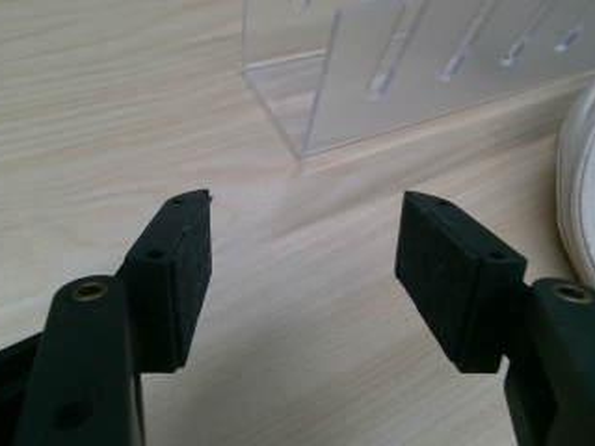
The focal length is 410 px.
What's the distance from my viewpoint to the point at (129, 281)?
Roughly 2.8 inches.
The point at (268, 274): less than 7.4 inches from camera?
Yes.
how far away is the point at (512, 73) from the point at (129, 281)
Roughly 8.4 inches.
Tell me how far it is between the point at (268, 274) and the point at (88, 144).
Roughly 3.8 inches.
